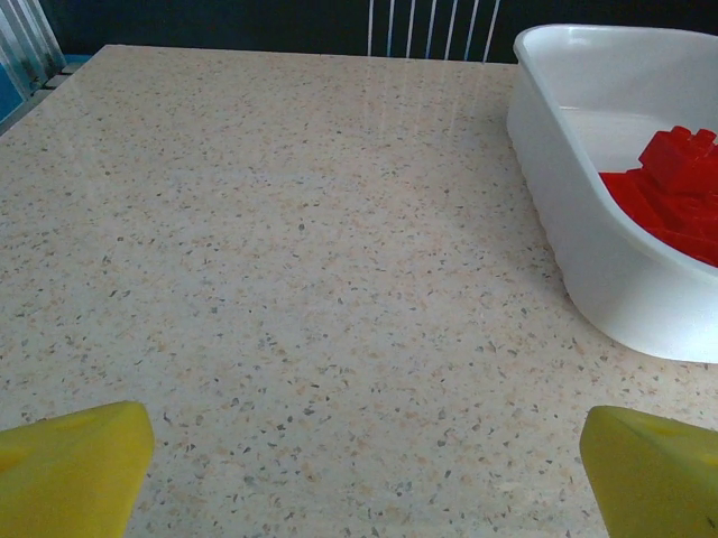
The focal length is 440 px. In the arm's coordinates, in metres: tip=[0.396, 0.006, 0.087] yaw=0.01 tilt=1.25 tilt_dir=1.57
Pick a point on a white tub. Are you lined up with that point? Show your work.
White tub: pixel (589, 263)
Going straight down, the gripper lands at: (353, 525)
Gap right in the picture: about 0.100 m
Gap up in the picture: about 0.096 m
Picture right, in the arm's axes = (cos(yaw), sin(yaw)) = (cos(0.01), sin(0.01)) = (1.000, 0.010)
Picture up, in the arm's axes = (-sin(yaw), cos(yaw)) = (-0.010, 1.000)
Move = gap right * picture right + gap up * picture up = 0.100 * (1.000, 0.010) + 0.096 * (-0.010, 1.000) = (0.099, 0.097) m
Target = tip + move = (0.396, 0.006) + (0.099, 0.097) = (0.495, 0.103) m
Length of the move = sqrt(0.099^2 + 0.097^2) = 0.139 m
Lined up (within 0.02 m)? 0.139 >= 0.02, so no
